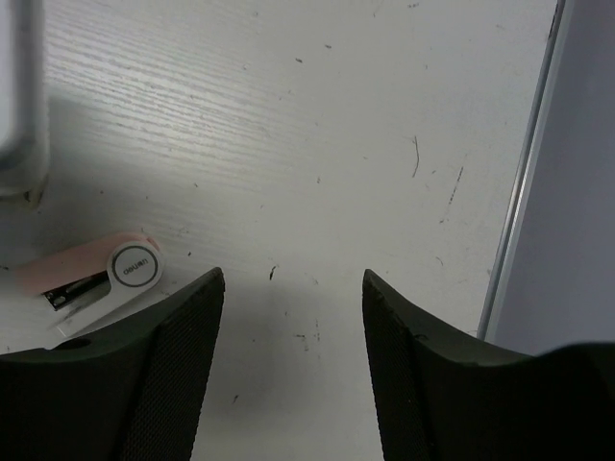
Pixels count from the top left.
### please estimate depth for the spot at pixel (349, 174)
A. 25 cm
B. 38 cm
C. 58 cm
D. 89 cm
A

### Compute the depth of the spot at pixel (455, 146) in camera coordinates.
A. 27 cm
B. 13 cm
A

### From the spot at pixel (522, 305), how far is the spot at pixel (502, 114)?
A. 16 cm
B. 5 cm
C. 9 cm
A

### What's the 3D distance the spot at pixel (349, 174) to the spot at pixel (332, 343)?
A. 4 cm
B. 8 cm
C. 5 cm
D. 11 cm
D

